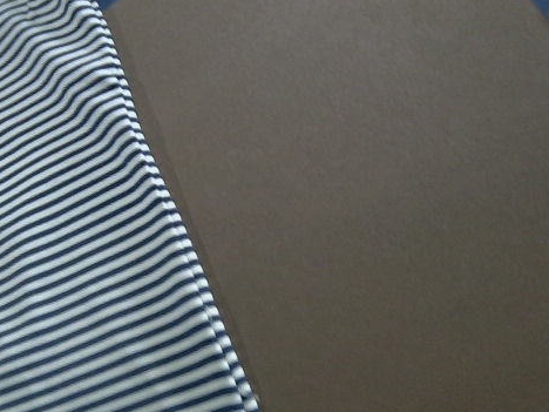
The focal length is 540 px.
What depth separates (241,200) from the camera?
0.733 feet

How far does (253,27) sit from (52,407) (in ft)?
0.61

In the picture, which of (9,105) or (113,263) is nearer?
(113,263)

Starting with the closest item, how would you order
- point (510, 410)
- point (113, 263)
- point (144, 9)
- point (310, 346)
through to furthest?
1. point (510, 410)
2. point (310, 346)
3. point (113, 263)
4. point (144, 9)

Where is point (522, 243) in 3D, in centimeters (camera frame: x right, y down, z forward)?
(8.4, 1.3, 18.8)

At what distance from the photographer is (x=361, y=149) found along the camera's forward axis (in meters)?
0.21

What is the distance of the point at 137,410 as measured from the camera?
209 mm

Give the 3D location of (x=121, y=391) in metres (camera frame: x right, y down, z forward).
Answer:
(-0.062, 0.075, 0.214)

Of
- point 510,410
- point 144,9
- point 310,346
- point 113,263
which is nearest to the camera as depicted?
point 510,410

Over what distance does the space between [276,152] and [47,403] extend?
145 mm

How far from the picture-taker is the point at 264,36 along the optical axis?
0.24 metres

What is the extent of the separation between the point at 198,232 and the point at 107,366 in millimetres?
67

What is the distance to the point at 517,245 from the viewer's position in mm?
189

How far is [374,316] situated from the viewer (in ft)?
0.64

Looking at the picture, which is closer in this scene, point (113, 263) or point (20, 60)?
point (113, 263)

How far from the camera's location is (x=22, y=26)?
0.917 ft

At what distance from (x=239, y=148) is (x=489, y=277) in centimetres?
10.8

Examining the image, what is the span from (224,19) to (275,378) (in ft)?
0.52

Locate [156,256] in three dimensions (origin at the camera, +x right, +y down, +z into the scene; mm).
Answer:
(-49, 21, 224)

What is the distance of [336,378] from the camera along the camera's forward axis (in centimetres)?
19.5

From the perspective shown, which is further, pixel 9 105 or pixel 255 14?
pixel 9 105

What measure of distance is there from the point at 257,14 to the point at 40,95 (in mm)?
115

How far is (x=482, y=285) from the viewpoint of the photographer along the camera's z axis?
18.9cm
